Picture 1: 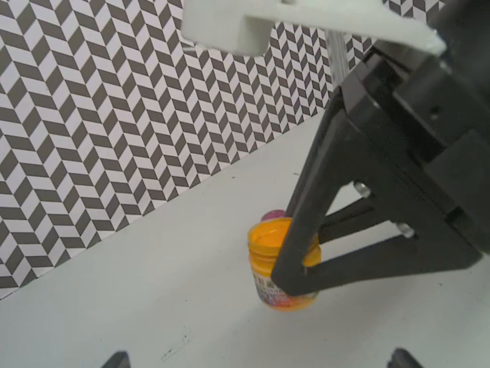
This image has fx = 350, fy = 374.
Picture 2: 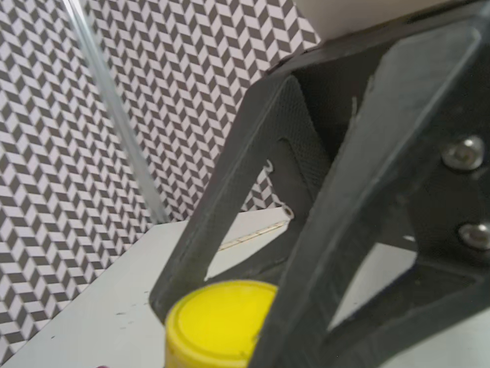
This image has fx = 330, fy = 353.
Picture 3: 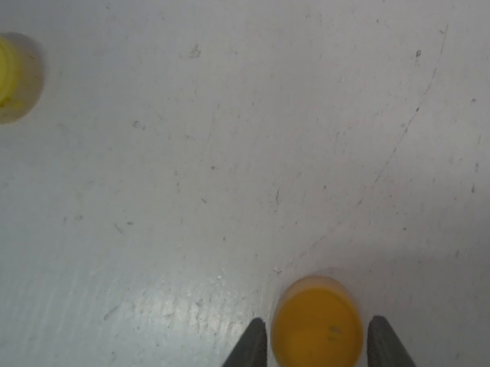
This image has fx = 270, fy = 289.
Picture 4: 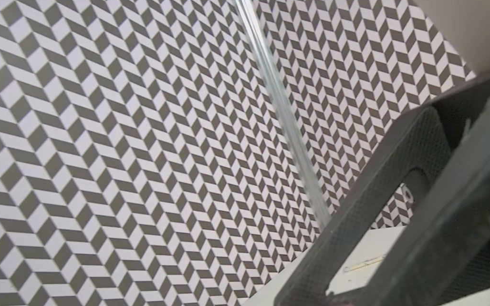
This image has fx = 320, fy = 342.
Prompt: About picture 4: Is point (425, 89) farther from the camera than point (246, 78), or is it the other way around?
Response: Point (246, 78).

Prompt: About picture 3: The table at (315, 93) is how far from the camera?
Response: 115mm.

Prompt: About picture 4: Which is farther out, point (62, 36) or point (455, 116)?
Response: Point (62, 36).

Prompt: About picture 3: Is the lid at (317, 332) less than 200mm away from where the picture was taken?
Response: Yes.

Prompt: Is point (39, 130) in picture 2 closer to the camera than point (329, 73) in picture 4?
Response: Yes.

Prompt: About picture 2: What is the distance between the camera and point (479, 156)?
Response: 73mm.

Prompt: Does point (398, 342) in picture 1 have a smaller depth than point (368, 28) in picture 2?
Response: No.

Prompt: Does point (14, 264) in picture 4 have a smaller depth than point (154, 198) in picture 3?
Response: No.

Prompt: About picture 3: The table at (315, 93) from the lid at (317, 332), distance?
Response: 89mm.

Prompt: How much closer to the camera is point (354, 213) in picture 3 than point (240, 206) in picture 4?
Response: 616mm.

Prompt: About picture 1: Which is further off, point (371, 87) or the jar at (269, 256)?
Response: The jar at (269, 256).

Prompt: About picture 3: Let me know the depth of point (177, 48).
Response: 132mm.

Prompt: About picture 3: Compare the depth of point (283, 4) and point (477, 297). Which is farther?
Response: Point (283, 4).

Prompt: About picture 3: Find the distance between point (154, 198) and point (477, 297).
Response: 138mm.

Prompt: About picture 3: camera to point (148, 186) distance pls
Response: 127mm.

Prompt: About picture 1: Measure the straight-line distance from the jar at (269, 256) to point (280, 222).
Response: 18mm.

